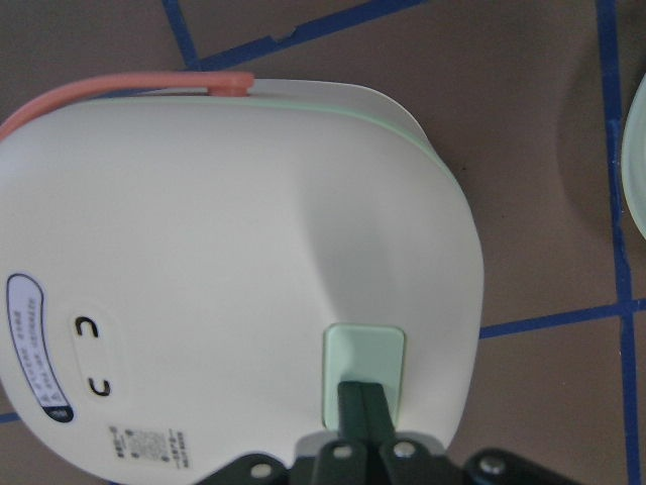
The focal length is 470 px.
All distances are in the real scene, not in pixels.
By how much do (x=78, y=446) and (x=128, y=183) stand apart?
111 mm

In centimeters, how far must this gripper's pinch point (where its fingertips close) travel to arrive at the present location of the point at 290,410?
2.4

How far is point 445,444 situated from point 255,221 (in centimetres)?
10.9

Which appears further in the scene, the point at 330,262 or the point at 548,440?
the point at 548,440

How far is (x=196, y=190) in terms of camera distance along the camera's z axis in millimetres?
139

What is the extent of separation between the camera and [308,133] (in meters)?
0.138

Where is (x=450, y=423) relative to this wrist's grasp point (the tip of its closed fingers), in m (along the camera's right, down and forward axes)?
(0.033, 0.007, 0.008)

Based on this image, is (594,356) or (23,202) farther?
(594,356)

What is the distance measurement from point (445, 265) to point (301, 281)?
0.044 meters

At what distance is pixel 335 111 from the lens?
145 mm

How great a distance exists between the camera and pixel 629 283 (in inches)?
12.79

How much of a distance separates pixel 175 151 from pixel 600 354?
0.345 m

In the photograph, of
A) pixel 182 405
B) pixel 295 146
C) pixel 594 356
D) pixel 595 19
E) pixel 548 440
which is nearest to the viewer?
pixel 295 146

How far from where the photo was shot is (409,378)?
0.504ft

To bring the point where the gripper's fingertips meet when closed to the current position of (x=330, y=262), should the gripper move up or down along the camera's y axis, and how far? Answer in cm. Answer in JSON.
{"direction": "up", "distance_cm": 5.2}

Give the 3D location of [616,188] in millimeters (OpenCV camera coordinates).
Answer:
(186, -35, 300)

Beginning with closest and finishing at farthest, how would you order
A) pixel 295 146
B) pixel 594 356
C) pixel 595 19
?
1. pixel 295 146
2. pixel 595 19
3. pixel 594 356

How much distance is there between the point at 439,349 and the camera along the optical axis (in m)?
0.151

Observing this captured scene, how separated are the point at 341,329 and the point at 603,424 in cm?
33.8

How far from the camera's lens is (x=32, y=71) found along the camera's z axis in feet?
1.031

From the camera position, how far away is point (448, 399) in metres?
0.162

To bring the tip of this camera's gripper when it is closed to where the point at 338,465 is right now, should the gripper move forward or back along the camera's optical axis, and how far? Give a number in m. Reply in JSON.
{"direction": "back", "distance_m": 0.051}

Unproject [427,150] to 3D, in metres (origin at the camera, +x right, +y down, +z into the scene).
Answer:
(0.033, -0.030, 0.152)

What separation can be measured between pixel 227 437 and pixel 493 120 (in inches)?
9.33

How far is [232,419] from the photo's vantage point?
0.166 m

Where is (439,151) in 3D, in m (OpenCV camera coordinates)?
(0.074, -0.059, 0.304)

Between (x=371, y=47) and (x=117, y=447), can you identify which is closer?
(x=117, y=447)
